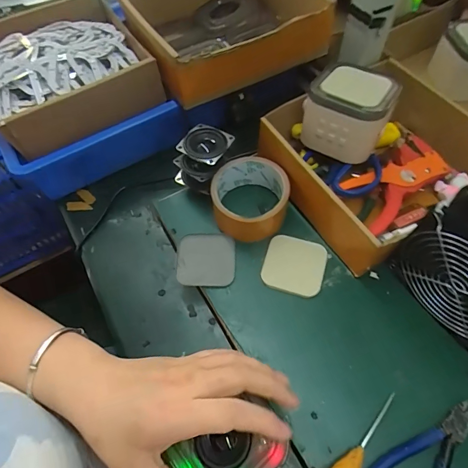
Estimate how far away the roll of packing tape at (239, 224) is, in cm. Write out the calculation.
Opposite edges: (249, 155), (249, 242)
Actual size ≈ 10.1 cm
Size in the image = 242 − 155 = 87 px
Focal length ≈ 360 px
Distance = focal length × actual size ÷ size in the image = 360 × 10.1 ÷ 87 = 41.8 cm
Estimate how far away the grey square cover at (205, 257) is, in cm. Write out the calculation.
Opposite edges: (176, 260), (235, 260)
Actual size ≈ 6.6 cm
Size in the image = 235 − 176 = 59 px
Distance = focal length × actual size ÷ size in the image = 360 × 6.6 ÷ 59 = 40.3 cm
